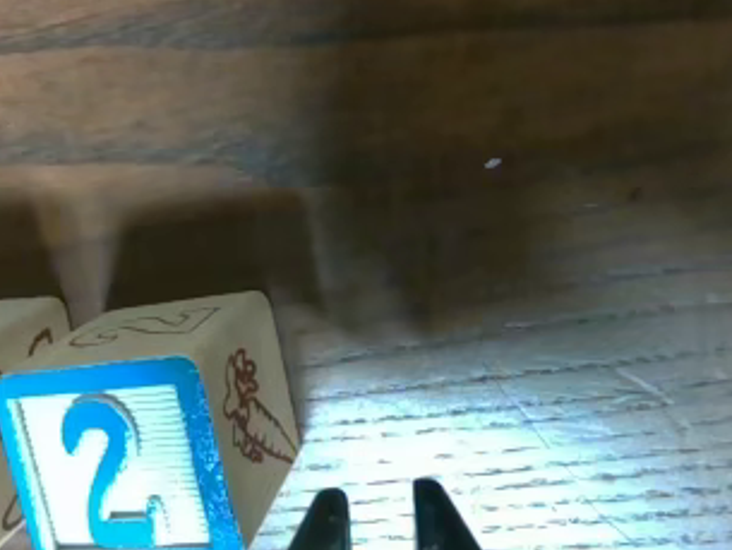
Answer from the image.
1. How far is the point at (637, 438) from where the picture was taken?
0.118 meters
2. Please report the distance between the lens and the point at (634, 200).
0.110 meters
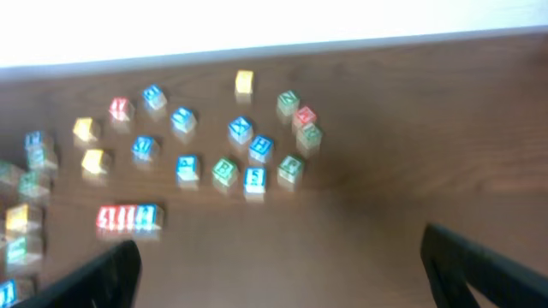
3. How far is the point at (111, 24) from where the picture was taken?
0.542 meters
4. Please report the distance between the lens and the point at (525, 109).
0.487 meters
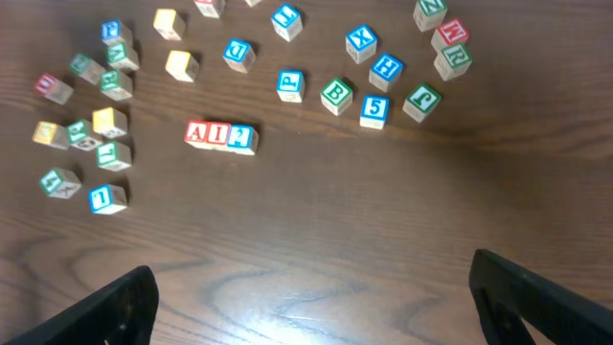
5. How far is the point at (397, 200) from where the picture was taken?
0.380 meters
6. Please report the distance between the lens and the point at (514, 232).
0.353 meters
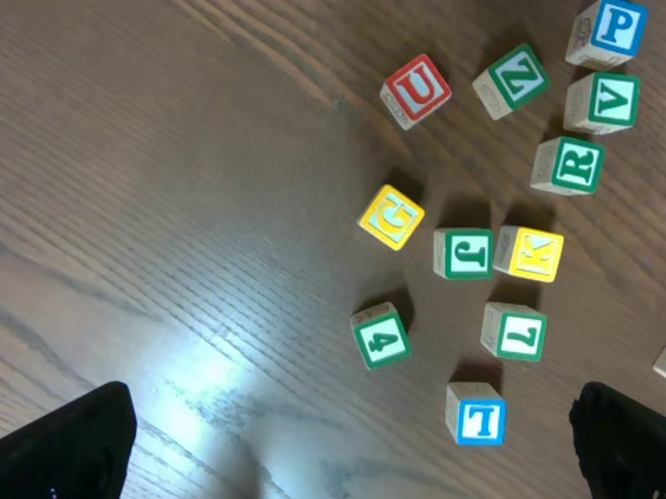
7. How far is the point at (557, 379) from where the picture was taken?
0.309 meters
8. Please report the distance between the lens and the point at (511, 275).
0.303 meters
